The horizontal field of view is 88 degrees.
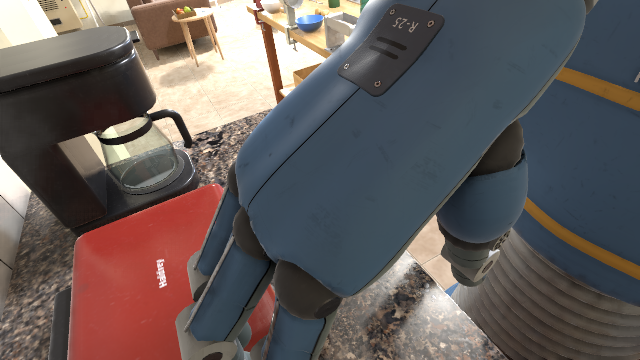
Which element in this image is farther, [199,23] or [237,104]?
[199,23]

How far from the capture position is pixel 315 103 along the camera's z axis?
0.503 feet

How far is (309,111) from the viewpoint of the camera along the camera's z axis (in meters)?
0.153

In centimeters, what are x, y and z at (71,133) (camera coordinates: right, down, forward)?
(-39.4, -7.4, 53.0)

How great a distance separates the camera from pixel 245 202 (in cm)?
14.8

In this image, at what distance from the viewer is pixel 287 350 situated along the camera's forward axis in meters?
0.148

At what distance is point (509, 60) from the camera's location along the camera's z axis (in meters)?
0.117

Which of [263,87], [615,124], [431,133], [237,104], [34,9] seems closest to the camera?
[431,133]

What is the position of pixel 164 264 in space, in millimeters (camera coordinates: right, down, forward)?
(-201, 109, 432)

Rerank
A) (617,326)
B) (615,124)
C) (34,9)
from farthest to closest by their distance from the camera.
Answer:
(34,9) > (617,326) > (615,124)

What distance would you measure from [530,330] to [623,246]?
324mm

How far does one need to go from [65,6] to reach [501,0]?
258.67 inches

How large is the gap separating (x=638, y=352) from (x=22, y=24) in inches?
87.86

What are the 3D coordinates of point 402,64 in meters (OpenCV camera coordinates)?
(0.033, -0.046, 0.133)

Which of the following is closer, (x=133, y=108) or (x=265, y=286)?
(x=265, y=286)

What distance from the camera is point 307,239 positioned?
122mm

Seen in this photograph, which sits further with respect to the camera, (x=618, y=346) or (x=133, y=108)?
(x=618, y=346)

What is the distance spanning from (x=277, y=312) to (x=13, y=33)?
6.242ft

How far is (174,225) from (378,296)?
0.316m

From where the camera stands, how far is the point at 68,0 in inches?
191.59

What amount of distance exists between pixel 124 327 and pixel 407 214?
15.18 inches

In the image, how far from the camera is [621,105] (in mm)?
445

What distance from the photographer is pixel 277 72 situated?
2.488 meters
